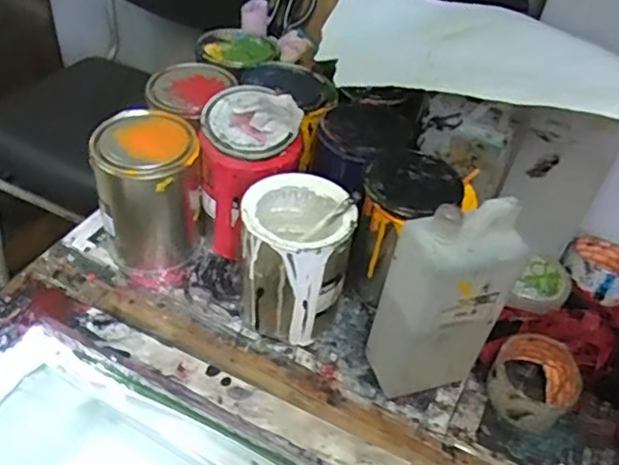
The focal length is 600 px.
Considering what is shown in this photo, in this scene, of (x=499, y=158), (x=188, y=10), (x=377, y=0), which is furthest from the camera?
(x=188, y=10)

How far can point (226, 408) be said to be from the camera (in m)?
0.499

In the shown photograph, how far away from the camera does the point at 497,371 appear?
58.8cm

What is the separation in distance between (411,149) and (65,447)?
43.9 centimetres

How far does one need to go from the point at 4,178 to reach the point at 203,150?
516 mm

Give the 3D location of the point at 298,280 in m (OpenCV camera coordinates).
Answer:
(-0.010, 0.044, 0.558)

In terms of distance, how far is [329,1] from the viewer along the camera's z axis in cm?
82.4

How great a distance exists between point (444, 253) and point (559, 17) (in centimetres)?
46.9

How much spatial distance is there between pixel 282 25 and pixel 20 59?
0.680 metres

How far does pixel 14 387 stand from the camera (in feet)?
1.807

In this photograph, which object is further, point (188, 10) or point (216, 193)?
point (188, 10)

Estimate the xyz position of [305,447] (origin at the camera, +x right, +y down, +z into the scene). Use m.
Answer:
(-0.003, 0.170, 0.474)

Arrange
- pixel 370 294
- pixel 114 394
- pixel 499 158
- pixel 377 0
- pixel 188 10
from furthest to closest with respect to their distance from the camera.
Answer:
pixel 188 10, pixel 377 0, pixel 370 294, pixel 499 158, pixel 114 394

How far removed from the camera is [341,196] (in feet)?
1.948

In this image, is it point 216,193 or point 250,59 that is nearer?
point 216,193

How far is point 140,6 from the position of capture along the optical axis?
108.2 cm

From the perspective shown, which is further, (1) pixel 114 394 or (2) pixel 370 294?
(2) pixel 370 294

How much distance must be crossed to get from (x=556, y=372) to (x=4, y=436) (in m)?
0.525

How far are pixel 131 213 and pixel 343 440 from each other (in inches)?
12.58

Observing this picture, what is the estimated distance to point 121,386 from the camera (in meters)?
0.552

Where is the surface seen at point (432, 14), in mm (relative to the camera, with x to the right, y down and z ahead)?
(162, -288, 791)

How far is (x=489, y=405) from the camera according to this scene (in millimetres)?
604

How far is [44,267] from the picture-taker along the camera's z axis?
0.673 meters
